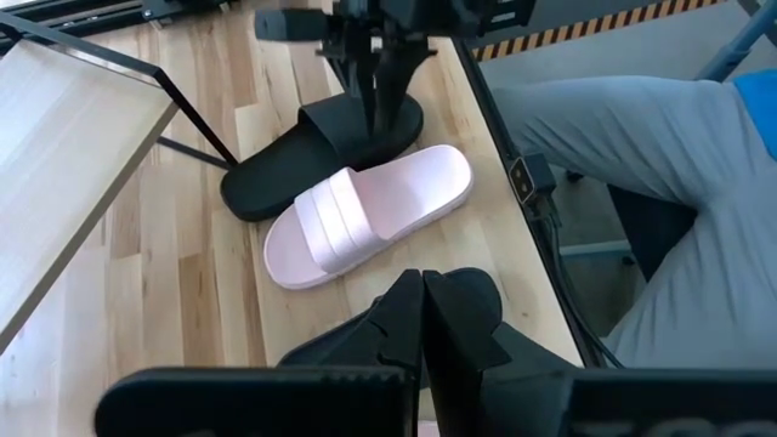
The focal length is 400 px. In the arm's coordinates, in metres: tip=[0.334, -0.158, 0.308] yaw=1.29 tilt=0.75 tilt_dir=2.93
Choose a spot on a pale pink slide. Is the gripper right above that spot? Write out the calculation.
Pale pink slide: pixel (427, 189)
Going straight down, the gripper lands at: (422, 362)
Gap right in the picture ~ 0.011 m
Gap up in the picture ~ 0.182 m
Picture right, in the arm's axes = (cos(yaw), sin(yaw)) = (cos(1.29), sin(1.29)) = (0.277, 0.961)
Picture up, in the arm's axes = (-sin(yaw), cos(yaw)) = (-0.961, 0.277)
Move = gap right * picture right + gap up * picture up = 0.011 * (0.277, 0.961) + 0.182 * (-0.961, 0.277) = (-0.172, 0.061) m
Target = tip + move = (0.334, -0.158) + (-0.172, 0.061) = (0.162, -0.097) m
Length of the move = sqrt((-0.172)**2 + 0.061**2) = 0.182 m
Lined up (within 0.02 m)? 0.182 >= 0.02, so no
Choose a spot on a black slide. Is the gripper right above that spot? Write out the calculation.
Black slide: pixel (328, 145)
Going straight down, the gripper lands at: (422, 362)
Gap right in the picture ~ -0.106 m
Gap up in the picture ~ 0.244 m
Picture right, in the arm's axes = (cos(yaw), sin(yaw)) = (cos(1.29), sin(1.29)) = (0.277, 0.961)
Picture up, in the arm's axes = (-sin(yaw), cos(yaw)) = (-0.961, 0.277)
Move = gap right * picture right + gap up * picture up = -0.106 * (0.277, 0.961) + 0.244 * (-0.961, 0.277) = (-0.264, -0.034) m
Target = tip + move = (0.334, -0.158) + (-0.264, -0.034) = (0.070, -0.192) m
Length of the move = sqrt((-0.264)**2 + (-0.034)**2) = 0.266 m
Lined up (within 0.02 m)? 0.266 >= 0.02, so no
